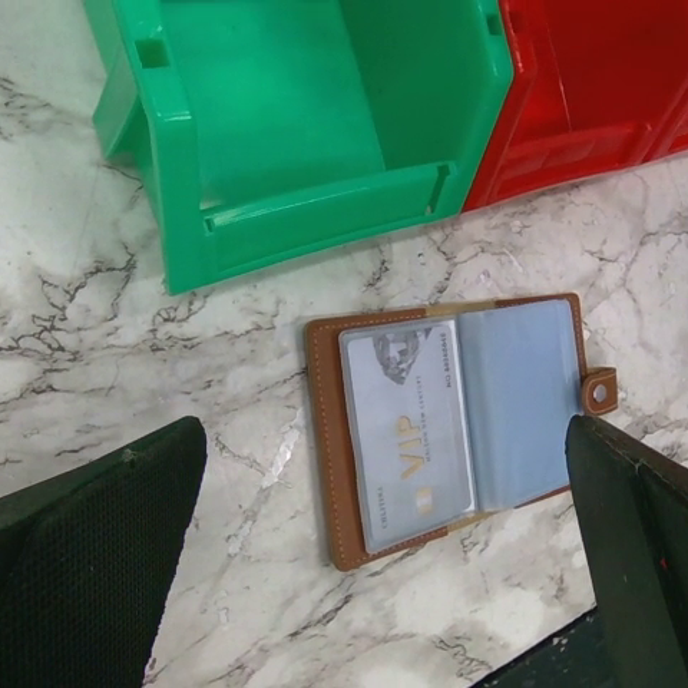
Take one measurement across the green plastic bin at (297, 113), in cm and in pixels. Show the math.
Actual size ≈ 13.2 cm
Edges: (102, 146), (485, 146)
Size in pixels = 485 - 102 = 383 px
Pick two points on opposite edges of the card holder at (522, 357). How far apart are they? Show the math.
Actual size ≈ 10.1 cm
Edges: (453, 305), (479, 518)
Size in pixels = √((479 - 453)² + (518 - 305)²) = 215 px
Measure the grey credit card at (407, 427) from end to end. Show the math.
Actual size ≈ 9.2 cm
Edges: (396, 325), (420, 533)
Size in pixels = √((420 - 396)² + (533 - 325)²) = 209 px
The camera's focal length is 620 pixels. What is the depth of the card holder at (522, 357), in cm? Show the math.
Depth = focal length × actual size / size in pixels = 620 × 10.1 / 215 = 29.1 cm
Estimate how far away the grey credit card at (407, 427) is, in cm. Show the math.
Depth = focal length × actual size / size in pixels = 620 × 9.2 / 209 = 27.3 cm
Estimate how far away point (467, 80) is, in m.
0.214
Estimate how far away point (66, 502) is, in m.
0.090
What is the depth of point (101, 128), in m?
0.205
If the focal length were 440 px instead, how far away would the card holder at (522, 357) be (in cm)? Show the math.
Depth = focal length × actual size / size in pixels = 440 × 10.1 / 215 = 20.7 cm
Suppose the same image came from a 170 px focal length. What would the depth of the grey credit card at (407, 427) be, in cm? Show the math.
Depth = focal length × actual size / size in pixels = 170 × 9.2 / 209 = 7.5 cm
